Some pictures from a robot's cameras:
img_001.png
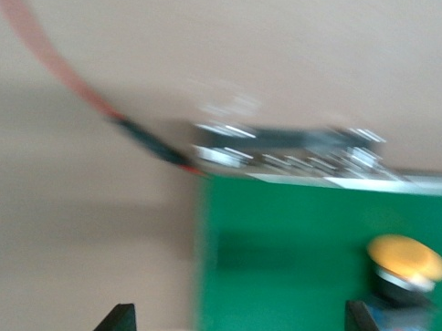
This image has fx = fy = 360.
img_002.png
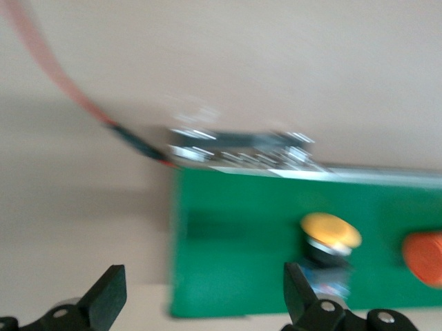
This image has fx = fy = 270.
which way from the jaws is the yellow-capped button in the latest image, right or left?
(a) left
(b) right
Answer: (b) right
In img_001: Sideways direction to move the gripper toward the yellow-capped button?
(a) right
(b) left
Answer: (a) right
